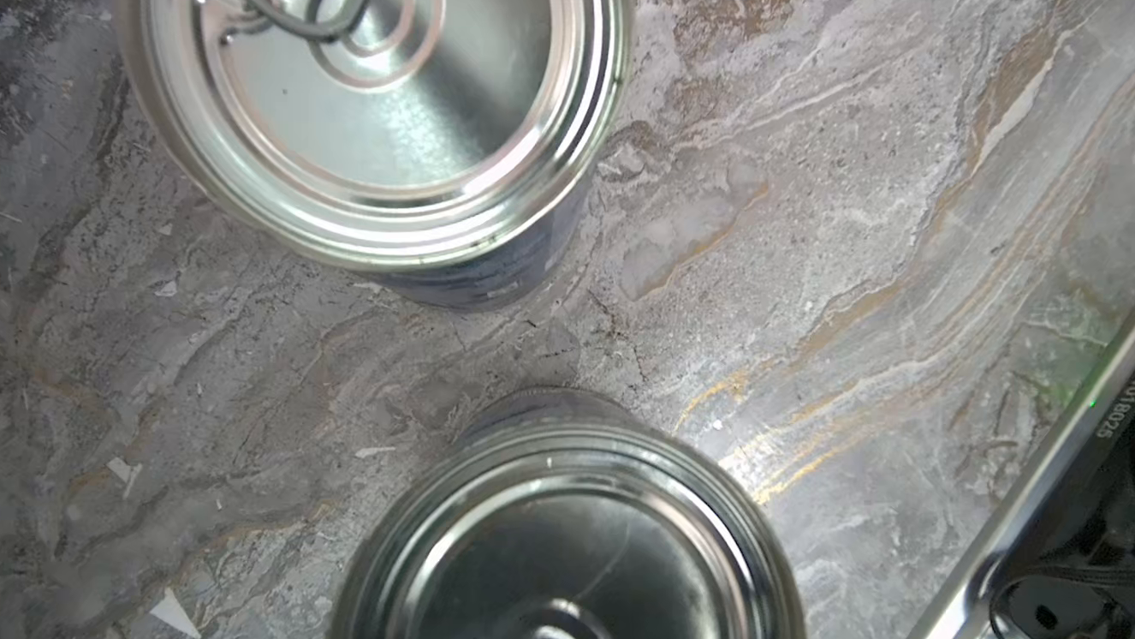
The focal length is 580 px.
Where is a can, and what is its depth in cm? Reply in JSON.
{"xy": [374, 15], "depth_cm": 9.9}
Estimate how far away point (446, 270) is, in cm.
10.6
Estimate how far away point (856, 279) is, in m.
0.222
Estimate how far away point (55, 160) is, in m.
0.190
